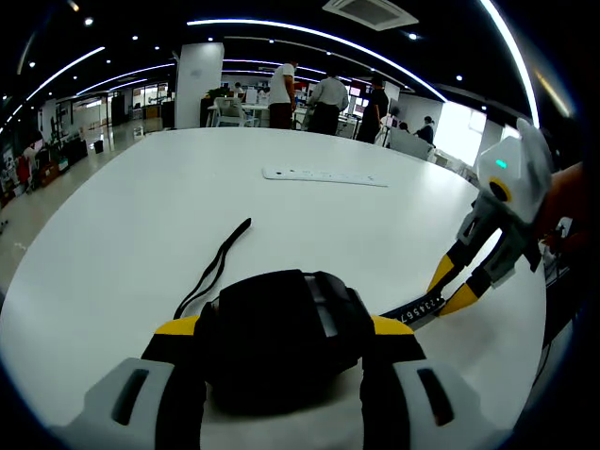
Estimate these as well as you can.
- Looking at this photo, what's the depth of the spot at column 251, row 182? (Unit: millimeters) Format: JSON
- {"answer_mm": 327}
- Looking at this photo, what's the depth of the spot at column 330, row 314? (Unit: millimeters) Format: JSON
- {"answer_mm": 68}
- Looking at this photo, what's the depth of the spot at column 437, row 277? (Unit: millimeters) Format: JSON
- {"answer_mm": 175}
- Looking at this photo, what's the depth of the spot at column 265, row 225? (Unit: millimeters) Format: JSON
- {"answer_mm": 236}
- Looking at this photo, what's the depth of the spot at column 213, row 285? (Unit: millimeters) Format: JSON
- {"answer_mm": 154}
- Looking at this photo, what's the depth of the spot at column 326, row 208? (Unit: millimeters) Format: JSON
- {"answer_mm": 298}
